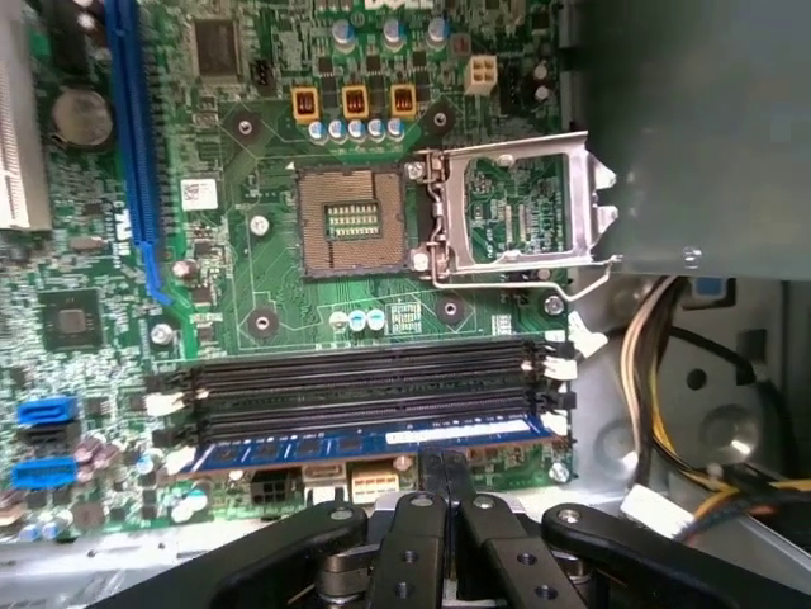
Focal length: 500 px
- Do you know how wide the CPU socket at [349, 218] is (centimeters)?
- 4.0cm.
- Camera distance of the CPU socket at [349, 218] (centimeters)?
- 19.7cm.
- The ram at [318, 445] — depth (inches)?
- 7.4in.
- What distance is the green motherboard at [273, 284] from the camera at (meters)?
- 0.198m.
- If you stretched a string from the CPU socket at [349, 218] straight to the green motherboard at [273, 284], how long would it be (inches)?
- 1.6in.
